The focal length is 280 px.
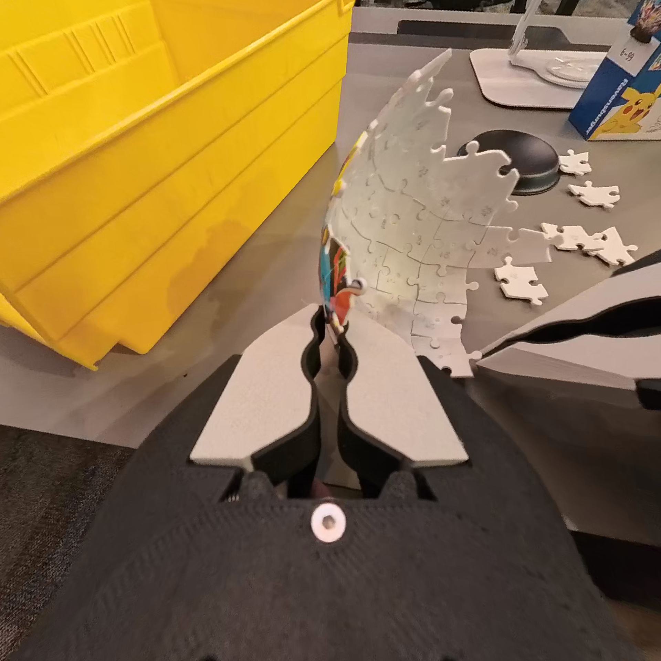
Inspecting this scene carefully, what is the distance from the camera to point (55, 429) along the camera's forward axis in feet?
0.468

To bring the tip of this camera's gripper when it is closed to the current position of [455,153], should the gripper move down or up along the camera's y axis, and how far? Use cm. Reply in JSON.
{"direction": "up", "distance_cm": 15.9}

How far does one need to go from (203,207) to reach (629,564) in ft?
0.891

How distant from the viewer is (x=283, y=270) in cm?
19.5

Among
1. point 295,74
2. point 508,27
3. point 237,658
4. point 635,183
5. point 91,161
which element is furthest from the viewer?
point 508,27

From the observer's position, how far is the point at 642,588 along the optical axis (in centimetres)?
13.0

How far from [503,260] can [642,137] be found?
10.92 inches

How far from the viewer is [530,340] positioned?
5.23 inches

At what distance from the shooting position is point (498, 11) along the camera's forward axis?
98.61 inches

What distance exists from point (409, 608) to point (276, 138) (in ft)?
0.744

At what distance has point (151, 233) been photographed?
5.05 inches

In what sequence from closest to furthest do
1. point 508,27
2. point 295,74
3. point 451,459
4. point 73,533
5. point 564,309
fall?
point 451,459, point 564,309, point 295,74, point 508,27, point 73,533

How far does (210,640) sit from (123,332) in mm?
140

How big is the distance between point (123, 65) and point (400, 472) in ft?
1.266

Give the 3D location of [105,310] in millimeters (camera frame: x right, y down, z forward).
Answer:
(-101, -9, 124)

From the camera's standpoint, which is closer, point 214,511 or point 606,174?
point 214,511

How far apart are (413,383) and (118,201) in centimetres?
12.8

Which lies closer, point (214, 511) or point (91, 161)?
point (214, 511)

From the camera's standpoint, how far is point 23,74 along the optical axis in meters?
0.201

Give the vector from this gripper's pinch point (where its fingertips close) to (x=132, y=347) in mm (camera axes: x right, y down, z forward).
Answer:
(-108, 19, 8)

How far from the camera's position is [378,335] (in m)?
0.103

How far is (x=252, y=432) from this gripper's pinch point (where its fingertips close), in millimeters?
84

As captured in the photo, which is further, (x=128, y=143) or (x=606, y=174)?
(x=606, y=174)

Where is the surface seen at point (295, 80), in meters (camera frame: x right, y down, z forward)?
(-0.022, -0.158, 0.176)

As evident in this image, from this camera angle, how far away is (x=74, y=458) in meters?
0.769

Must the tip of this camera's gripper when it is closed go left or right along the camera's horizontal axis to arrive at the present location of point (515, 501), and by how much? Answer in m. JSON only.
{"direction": "right", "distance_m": 0.037}

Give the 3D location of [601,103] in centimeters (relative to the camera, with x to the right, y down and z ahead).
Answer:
(25.4, -21.2, 25.9)
